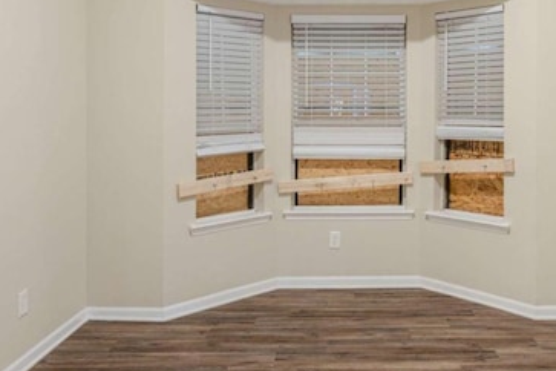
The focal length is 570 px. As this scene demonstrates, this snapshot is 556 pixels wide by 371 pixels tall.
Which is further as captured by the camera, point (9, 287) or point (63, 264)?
point (63, 264)

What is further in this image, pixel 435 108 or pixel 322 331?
pixel 435 108

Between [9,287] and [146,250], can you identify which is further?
[146,250]

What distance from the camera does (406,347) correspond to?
3.19 metres

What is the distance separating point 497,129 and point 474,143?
300 mm

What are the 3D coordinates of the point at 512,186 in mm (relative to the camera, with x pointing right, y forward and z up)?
(1567, 3635, -11)

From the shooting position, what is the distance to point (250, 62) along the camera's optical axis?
4180mm

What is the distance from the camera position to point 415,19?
4.13m

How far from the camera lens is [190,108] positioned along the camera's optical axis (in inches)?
151

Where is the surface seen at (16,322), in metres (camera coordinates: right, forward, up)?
(-1.28, 3.09, -0.67)

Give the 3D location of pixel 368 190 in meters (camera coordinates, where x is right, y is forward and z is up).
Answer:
(0.72, 4.42, -0.04)

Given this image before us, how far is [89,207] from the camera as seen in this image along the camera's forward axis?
382 centimetres

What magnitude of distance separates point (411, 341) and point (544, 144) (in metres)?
1.49

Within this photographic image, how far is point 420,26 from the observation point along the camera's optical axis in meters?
4.13

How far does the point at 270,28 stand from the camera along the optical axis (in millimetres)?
4252

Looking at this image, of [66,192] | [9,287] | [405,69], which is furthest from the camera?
[405,69]

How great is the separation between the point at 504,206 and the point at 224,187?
1933mm

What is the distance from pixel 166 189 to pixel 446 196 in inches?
80.7

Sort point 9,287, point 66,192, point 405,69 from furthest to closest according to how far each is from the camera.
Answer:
point 405,69 → point 66,192 → point 9,287

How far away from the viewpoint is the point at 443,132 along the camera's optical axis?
4.08m

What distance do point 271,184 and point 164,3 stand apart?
1.53 m

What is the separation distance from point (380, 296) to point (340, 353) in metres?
1.01

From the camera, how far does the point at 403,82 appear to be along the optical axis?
166 inches
